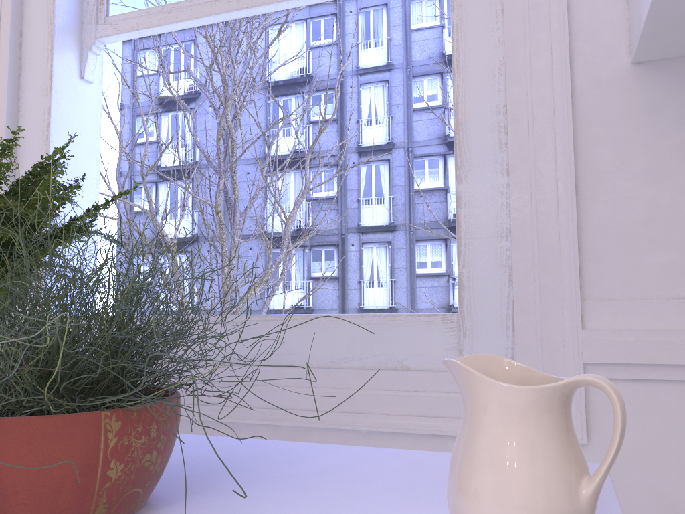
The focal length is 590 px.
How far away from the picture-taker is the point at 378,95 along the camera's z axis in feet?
15.6

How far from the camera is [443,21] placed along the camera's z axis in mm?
4623

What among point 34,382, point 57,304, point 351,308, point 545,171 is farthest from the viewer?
point 351,308

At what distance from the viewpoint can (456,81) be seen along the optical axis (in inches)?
45.9

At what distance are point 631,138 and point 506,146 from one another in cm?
21

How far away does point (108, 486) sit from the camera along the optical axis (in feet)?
1.70

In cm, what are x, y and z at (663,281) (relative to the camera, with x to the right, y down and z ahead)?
(53, 4, 98)

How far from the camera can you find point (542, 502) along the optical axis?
16.7 inches

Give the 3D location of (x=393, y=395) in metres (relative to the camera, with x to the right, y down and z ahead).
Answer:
(0.10, 0.26, 1.11)

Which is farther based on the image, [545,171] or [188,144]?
[188,144]

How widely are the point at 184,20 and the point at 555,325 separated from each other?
3.83 feet

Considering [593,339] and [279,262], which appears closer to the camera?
[593,339]

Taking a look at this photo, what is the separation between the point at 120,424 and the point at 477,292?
0.75m

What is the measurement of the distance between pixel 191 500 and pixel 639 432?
74 cm

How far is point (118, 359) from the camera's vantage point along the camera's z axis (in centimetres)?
54

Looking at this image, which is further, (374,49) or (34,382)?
(374,49)

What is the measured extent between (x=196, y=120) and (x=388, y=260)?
2.20 metres

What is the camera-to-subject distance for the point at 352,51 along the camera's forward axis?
15.9ft

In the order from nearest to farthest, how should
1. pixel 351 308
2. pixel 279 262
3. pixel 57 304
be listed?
1. pixel 57 304
2. pixel 279 262
3. pixel 351 308

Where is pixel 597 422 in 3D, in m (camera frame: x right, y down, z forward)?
(0.43, 0.28, 1.00)

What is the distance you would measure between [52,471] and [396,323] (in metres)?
0.76

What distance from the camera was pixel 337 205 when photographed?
15.7 ft

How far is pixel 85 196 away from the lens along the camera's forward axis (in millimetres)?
1618
